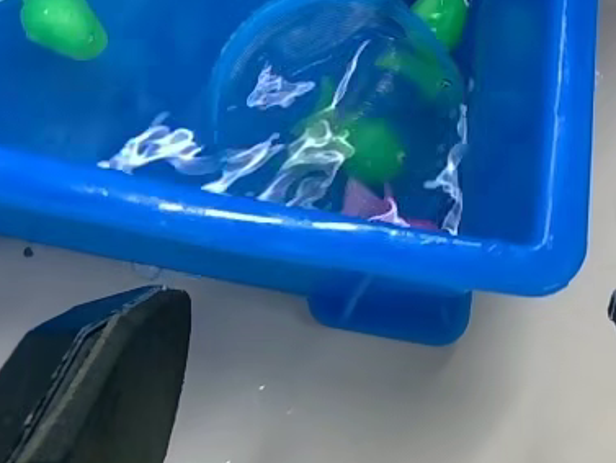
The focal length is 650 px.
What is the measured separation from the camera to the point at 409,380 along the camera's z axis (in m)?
0.173

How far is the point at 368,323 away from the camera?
0.171 m

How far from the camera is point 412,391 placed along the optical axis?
0.172 metres

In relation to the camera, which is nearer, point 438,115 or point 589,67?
point 589,67

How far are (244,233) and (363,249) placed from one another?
0.83 inches

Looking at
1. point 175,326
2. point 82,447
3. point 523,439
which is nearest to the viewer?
point 82,447

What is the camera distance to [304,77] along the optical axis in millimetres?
189

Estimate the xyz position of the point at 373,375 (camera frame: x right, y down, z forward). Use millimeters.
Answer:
(18, 40, 173)

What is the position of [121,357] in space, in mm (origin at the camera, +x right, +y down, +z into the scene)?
(-21, 14, 73)

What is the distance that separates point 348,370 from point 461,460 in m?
0.039

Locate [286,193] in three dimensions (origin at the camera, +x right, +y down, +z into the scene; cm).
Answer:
(-0.6, -1.0, 18.0)

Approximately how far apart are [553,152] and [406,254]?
37 millimetres

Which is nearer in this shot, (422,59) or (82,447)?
(82,447)

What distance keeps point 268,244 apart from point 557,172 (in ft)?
0.186

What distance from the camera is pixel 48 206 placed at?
0.387 feet

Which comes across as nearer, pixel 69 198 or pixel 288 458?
pixel 69 198

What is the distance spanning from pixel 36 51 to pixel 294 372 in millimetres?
118

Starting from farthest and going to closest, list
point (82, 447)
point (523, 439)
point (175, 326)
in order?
point (523, 439) > point (175, 326) > point (82, 447)

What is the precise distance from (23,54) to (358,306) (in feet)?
0.393

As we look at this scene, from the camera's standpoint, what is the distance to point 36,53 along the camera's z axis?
0.195 meters

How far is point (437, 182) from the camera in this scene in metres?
0.184

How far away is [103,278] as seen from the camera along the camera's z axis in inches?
6.95

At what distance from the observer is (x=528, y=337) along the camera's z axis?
0.578ft
